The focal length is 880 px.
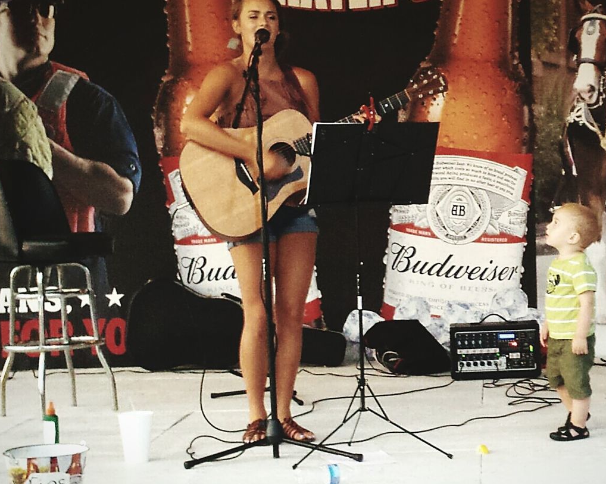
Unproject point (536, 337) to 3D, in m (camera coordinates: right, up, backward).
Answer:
(1.16, -0.47, -4.37)

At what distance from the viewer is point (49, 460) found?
2.25 meters

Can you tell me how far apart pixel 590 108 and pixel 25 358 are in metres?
3.54

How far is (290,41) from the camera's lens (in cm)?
514

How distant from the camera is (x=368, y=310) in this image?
5.11m

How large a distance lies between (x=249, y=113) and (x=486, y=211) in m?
2.12

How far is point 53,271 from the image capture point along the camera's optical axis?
205 inches

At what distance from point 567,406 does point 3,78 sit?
146 inches

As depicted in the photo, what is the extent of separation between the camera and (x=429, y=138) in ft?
9.77

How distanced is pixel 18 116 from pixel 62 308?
1529 millimetres

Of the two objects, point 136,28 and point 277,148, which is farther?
point 136,28

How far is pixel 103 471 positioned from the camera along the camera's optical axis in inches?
110

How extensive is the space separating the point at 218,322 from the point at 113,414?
3.85 ft

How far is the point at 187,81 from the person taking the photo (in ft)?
16.8

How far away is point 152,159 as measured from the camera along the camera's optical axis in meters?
5.20

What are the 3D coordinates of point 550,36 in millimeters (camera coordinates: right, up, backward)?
(1394, 1154, -4953)

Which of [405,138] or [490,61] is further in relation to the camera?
[490,61]

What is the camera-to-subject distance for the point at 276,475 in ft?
8.76

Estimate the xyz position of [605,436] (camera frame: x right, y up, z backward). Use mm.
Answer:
(1071, -689, -3091)

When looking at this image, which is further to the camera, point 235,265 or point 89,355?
point 89,355

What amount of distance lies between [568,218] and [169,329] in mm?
2539
